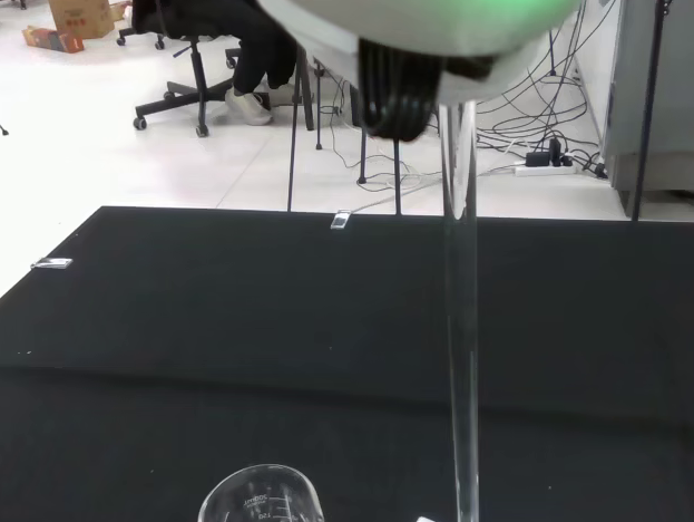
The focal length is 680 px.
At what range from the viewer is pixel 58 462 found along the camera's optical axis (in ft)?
1.815

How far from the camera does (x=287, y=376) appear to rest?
62.1 cm

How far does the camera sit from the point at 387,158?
2827 millimetres

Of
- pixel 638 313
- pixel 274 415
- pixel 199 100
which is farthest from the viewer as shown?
pixel 199 100

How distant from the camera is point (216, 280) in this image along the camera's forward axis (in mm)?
767

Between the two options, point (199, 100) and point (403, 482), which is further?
point (199, 100)

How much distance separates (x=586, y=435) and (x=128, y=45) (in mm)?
4611

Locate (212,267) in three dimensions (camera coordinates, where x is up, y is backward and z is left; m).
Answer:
(-0.007, -0.791, 0.156)

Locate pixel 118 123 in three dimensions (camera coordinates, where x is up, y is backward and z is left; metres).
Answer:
(0.666, -3.323, 1.102)

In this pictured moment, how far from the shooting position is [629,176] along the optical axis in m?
2.287

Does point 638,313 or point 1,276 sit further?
point 1,276

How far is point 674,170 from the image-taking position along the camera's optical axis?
2.230 meters

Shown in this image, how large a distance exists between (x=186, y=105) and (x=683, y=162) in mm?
2318

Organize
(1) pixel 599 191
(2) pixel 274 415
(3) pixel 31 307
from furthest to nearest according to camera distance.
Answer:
(1) pixel 599 191 > (3) pixel 31 307 > (2) pixel 274 415

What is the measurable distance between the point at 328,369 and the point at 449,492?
170 millimetres

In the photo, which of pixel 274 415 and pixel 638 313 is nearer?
pixel 274 415

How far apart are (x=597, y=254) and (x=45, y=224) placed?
2.221 m

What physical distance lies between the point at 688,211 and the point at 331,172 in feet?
4.269

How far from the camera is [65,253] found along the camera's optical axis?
843 millimetres

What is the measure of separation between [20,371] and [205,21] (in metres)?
2.400

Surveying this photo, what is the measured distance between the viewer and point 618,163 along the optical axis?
2.280 metres

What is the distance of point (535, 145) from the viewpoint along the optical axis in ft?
9.306

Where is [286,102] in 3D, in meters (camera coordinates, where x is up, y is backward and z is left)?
(0.769, -3.298, 0.290)
